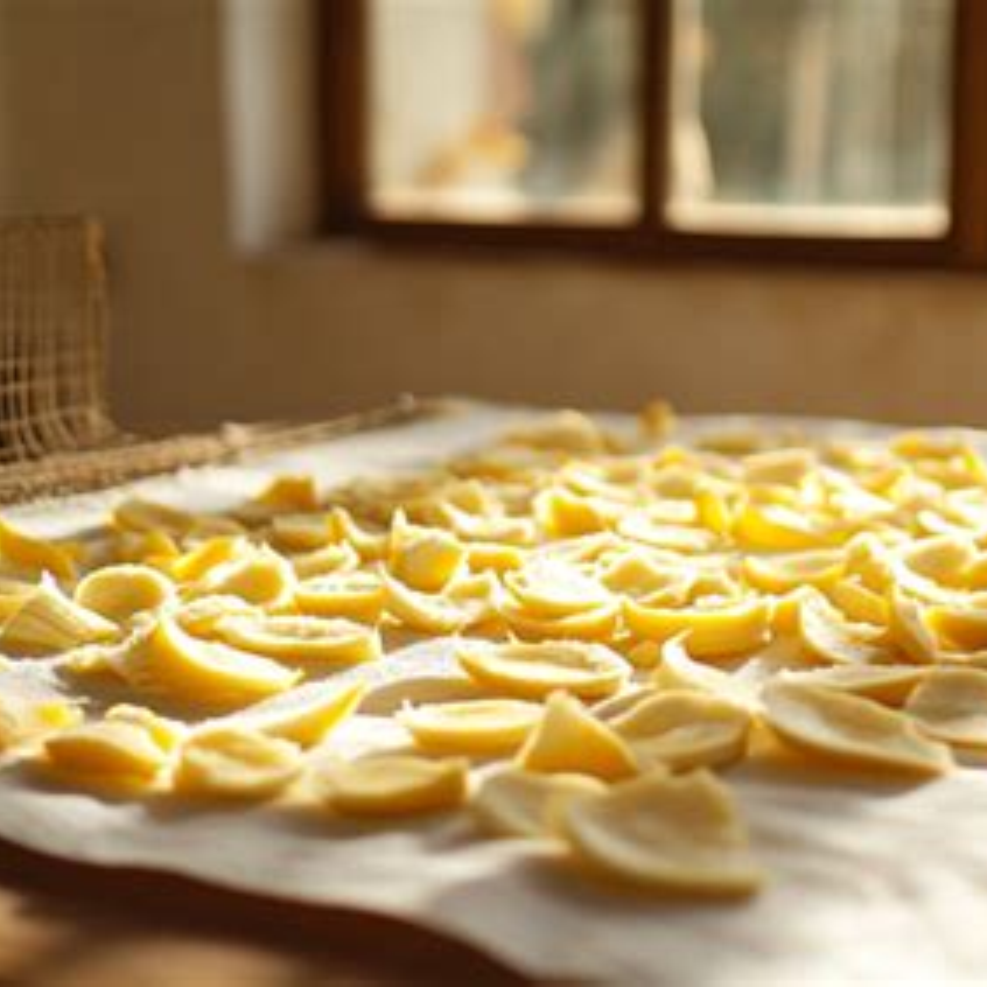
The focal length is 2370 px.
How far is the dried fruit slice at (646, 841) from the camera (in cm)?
45.6
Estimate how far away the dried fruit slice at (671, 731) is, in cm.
52.1
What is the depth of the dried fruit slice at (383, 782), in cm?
48.1
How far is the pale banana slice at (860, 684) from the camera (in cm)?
55.4
